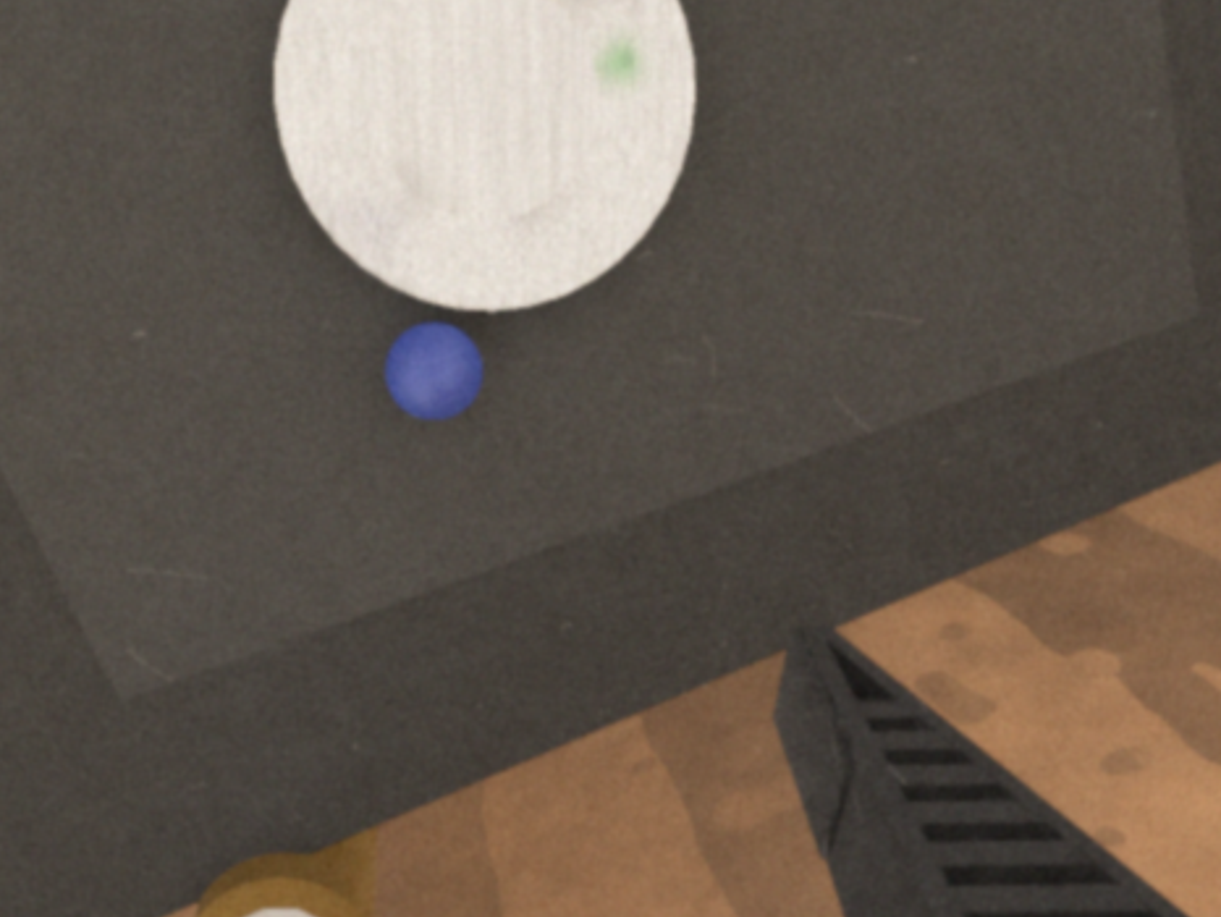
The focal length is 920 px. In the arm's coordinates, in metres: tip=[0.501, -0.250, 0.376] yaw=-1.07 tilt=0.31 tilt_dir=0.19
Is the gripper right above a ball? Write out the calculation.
Ball: pixel (433, 370)
Going straight down, the gripper lands at: (380, 343)
Offset right in the picture ≈ 0.022 m
Offset up in the picture ≈ -0.006 m
Picture right, in the arm's axes = (cos(yaw), sin(yaw)) = (cos(-1.07), sin(-1.07)) = (0.480, -0.877)
Picture up, in the arm's axes = (-sin(yaw), cos(yaw)) = (0.877, 0.480)
Move = offset right × picture right + offset up × picture up = 0.022 × (0.480, -0.877) + (-0.006) × (0.877, 0.480) = (0.005, -0.022) m
Goal = tip + move = (0.501, -0.250) + (0.005, -0.022) = (0.506, -0.272) m
Distance to move = √(0.005² + (-0.022)²) = 0.023 m
Lined up (within 0.02 m)? 0.023 ≥ 0.02, so no
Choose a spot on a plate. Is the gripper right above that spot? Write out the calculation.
Plate: pixel (483, 85)
Going straight down, the gripper lands at: (380, 343)
Offset right in the picture ≈ 0.046 m
Offset up in the picture ≈ 0.103 m
Picture right, in the arm's axes = (cos(yaw), sin(yaw)) = (cos(-1.07), sin(-1.07)) = (0.480, -0.877)
Picture up, in the arm's axes = (-sin(yaw), cos(yaw)) = (0.877, 0.480)
Move = offset right × picture right + offset up × picture up = 0.046 × (0.480, -0.877) + 0.103 × (0.877, 0.480) = (0.112, 0.009) m
Goal = tip + move = (0.501, -0.250) + (0.112, 0.009) = (0.613, -0.241) m
Distance to move = √(0.112² + 0.009²) = 0.112 m
Lined up (within 0.02 m)? 0.112 ≥ 0.02, so no
